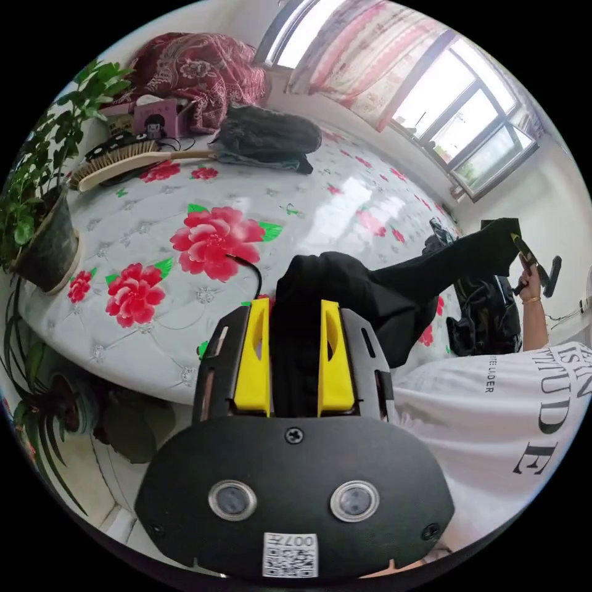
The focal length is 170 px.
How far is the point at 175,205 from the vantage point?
33.4 cm

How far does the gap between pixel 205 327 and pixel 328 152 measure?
1120mm

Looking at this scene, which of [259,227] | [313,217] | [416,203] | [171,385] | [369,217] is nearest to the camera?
[171,385]

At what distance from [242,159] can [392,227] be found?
0.661 meters

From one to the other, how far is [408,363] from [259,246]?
491mm

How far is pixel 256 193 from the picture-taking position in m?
0.441

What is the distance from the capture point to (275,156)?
1.579 ft

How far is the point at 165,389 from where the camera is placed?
213mm

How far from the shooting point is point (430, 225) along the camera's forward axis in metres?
0.957

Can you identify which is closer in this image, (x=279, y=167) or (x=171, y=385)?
(x=171, y=385)

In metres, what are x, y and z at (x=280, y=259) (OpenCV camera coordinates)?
(-0.040, -0.094, 0.383)

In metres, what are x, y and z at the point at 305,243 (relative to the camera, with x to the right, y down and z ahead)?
(0.019, -0.150, 0.431)

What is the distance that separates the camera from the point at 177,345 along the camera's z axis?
0.796ft

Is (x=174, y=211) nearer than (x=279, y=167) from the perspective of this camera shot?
Yes

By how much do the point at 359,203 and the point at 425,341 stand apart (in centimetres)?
59.2

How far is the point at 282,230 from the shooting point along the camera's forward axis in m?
0.418

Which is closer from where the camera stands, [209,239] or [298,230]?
[209,239]

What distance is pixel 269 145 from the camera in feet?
1.411

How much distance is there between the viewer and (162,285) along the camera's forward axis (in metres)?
0.269

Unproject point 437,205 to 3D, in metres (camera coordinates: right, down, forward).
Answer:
(1.666, -1.145, 1.480)

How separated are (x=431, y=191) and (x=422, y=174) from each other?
28.6cm

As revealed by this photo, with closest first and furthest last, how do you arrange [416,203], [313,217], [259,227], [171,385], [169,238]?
[171,385], [169,238], [259,227], [313,217], [416,203]

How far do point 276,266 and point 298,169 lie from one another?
1.532 feet
